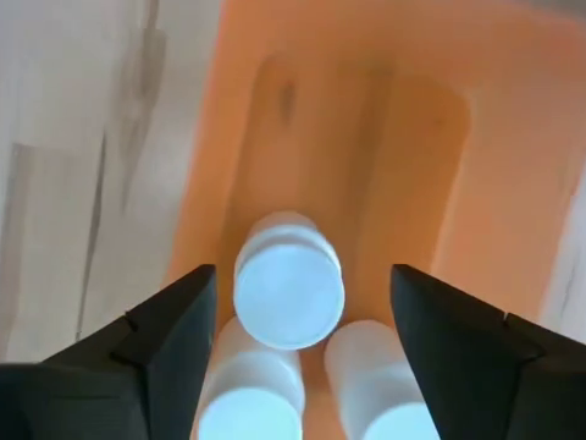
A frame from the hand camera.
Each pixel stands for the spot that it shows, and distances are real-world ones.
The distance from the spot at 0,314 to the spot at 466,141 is 253 mm.
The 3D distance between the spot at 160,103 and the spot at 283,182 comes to 71 mm.
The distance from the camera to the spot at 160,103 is 189 mm.
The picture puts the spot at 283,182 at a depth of 196 mm.
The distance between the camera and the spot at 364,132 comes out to 195 mm.
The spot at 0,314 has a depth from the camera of 196 mm.
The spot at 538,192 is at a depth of 205 mm.
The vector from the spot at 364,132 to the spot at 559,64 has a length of 101 mm.
